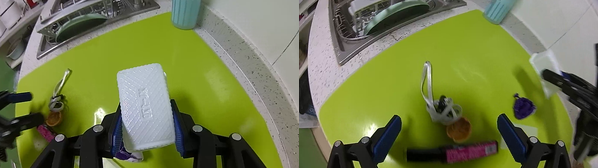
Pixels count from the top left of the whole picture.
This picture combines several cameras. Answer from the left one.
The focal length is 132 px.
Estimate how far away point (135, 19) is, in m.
0.329
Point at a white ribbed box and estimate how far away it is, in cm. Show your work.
Pixel: (144, 104)
Endpoints: (121, 111), (170, 103)
Size in the image = √((170 − 121)² + (111 − 103)²) = 50 px
Real size ≈ 3.8 cm
Distance from the camera = focal length × real size / size in the image = 132 × 3.8 / 50 = 10.0 cm
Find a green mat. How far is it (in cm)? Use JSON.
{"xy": [222, 98], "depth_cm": 19.7}
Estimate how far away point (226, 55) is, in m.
0.242
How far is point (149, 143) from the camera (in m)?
0.090
